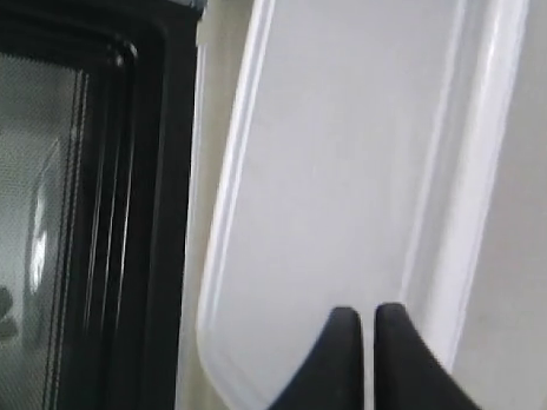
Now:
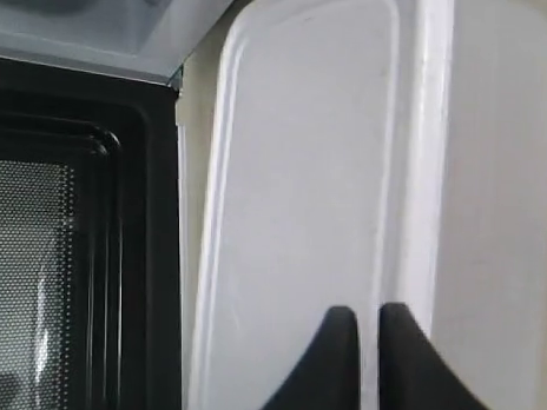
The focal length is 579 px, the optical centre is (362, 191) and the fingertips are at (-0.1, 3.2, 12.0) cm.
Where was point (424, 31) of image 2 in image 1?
out of view
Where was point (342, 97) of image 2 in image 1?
[398, 20]
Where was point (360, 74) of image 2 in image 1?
out of view
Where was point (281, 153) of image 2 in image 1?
[321, 77]
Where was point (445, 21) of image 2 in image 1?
out of view
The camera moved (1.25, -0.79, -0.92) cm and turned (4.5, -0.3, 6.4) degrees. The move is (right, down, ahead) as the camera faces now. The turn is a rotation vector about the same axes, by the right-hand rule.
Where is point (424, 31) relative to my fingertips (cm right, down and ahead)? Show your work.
Same point in image 1: out of view, so can't triangulate
Estimated depth: about 14.7 cm
Right of the camera = (x - centre x) * depth / focal length = (424 - 362) * 14.7 / 579 = 1.6 cm
Down from the camera = (y - centre y) * depth / focal length = (31 - 191) * 14.7 / 579 = -4.1 cm
From the fingertips = (right, down, depth) - fingertips = (1.6, -4.1, 14.7) - (-0.1, 3.2, 12.0) = (1.7, -7.3, 2.7) cm
Would closing now pinch that exact spot? no
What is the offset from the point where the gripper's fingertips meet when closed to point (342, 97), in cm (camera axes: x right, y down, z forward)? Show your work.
Same point in image 1: (398, 20)
Lens distortion: small
Corrected for the turn = (398, 20) rotated by (-4.5, 0.3, -6.4) degrees = (384, 65)
Shift in x = 384 - 342 = 42 px
Pixels from centre = 384 - 362 = 22 px
Depth = (focal length * move right - pixels from centre * move ahead) / shift = (579 * 1.25 - 22 * (-0.92)) / 42 = (723.75 - (-20.24)) / 42 = 743.99 / 42 = 17.7 cm
Right of the camera = (x - centre x) * depth / focal length = (342 - 362) * 17.7 / 579 = -0.6 cm
Down from the camera = (y - centre y) * depth / focal length = (97 - 191) * 17.7 / 579 = -2.9 cm
From the fingertips = (right, down, depth) - fingertips = (-0.6, -2.9, 17.7) - (-0.1, 3.2, 12.0) = (-0.5, -6.1, 5.7) cm
Would closing now pinch that exact spot? no
